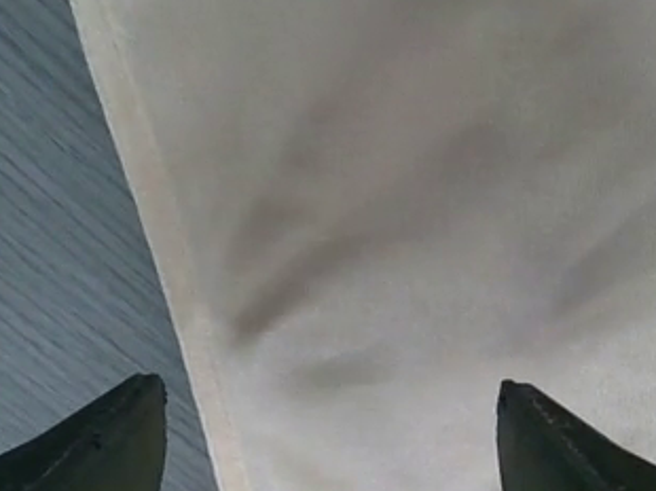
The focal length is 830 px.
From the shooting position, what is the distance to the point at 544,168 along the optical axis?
14.6cm

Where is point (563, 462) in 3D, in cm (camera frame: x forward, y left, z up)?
(10.3, -3.0, -2.8)

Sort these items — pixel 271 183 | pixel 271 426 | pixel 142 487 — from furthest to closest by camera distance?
pixel 271 426, pixel 271 183, pixel 142 487

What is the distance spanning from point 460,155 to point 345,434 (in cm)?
6.6

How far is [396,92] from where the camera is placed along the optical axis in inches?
5.66

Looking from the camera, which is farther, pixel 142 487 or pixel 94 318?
pixel 94 318

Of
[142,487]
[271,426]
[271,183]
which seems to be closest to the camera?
[142,487]

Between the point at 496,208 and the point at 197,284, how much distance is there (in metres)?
0.06

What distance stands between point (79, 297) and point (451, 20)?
0.295 feet

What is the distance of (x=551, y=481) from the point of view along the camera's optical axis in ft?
0.36

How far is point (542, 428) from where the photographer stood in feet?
0.38

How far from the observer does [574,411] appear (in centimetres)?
16.6

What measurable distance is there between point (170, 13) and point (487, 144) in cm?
5.9

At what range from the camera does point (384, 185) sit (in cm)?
15.1

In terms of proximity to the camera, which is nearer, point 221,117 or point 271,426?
point 221,117

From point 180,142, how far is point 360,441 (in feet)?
0.24

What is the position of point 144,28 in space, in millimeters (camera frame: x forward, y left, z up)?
(144, 31, 37)

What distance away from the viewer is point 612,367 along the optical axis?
0.529ft

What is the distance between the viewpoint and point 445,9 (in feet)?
0.45

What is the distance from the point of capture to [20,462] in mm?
99

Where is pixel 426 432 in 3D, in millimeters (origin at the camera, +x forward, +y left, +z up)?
(173, -21, -40)

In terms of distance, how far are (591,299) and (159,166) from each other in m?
0.08

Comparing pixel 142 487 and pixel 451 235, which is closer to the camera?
pixel 142 487
